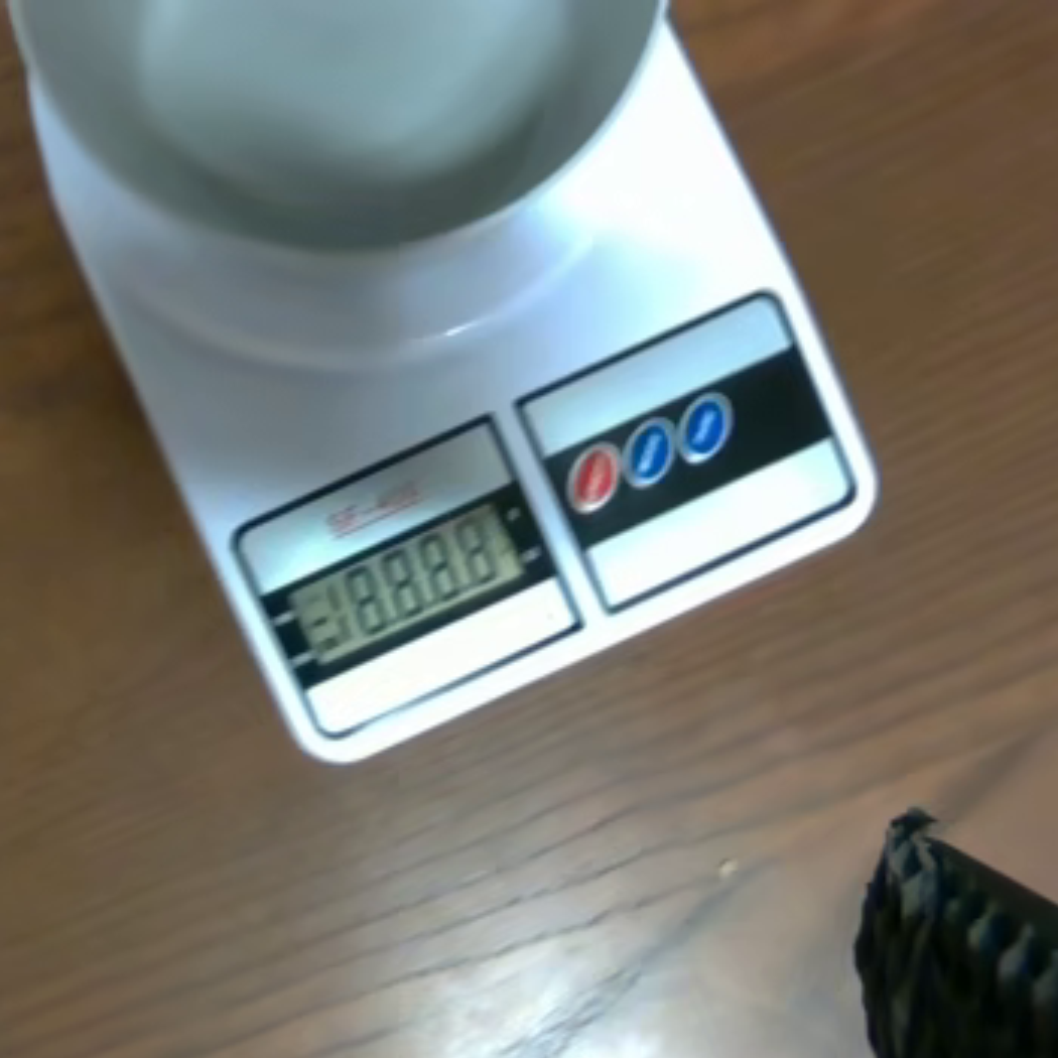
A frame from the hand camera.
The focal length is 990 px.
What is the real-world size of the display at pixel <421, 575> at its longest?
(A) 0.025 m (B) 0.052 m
(B) 0.052 m
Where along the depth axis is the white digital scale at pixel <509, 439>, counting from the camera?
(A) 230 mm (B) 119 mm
(A) 230 mm
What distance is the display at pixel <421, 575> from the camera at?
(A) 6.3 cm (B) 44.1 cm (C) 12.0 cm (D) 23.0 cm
(D) 23.0 cm
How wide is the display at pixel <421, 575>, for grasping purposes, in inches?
0.7 in
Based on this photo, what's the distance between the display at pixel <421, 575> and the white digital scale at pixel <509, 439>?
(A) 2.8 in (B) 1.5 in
(B) 1.5 in
